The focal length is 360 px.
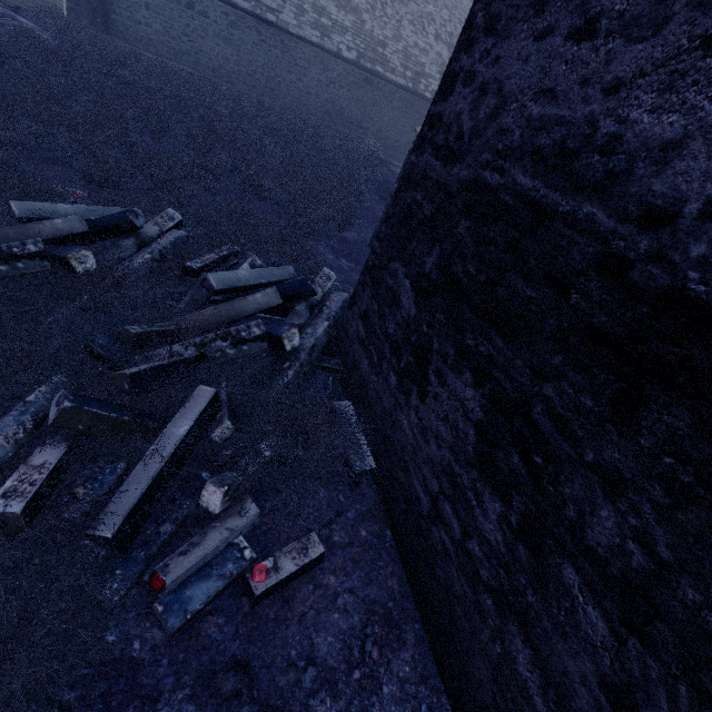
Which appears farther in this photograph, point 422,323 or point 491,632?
point 422,323

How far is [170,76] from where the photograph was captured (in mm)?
10922

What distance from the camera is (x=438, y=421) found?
93.0 inches

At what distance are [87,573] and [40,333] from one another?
180 centimetres

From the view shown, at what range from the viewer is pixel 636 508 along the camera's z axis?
1312mm

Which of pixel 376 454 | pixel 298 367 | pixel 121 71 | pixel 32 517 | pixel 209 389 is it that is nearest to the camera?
pixel 32 517

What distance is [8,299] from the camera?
3008 millimetres

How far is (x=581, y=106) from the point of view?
1625mm

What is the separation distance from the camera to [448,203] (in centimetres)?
245

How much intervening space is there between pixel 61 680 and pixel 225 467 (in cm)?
122

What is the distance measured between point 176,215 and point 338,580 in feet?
13.9

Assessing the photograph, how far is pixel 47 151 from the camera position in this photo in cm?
521

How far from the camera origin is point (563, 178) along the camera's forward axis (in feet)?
5.48

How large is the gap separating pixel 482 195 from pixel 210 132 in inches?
319

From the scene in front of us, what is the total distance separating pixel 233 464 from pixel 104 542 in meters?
0.83

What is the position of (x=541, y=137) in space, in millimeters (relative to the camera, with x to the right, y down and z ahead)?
(941, -1110, 1808)

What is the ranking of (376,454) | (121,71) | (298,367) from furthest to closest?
(121,71)
(298,367)
(376,454)

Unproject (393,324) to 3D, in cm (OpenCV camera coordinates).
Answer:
(31, -26, 297)

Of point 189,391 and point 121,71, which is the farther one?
point 121,71

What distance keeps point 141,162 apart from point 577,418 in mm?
6696

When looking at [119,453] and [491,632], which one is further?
[119,453]

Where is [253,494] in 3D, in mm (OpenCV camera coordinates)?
(-766, 1030, 2648)

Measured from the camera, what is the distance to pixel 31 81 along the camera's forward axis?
21.8 feet
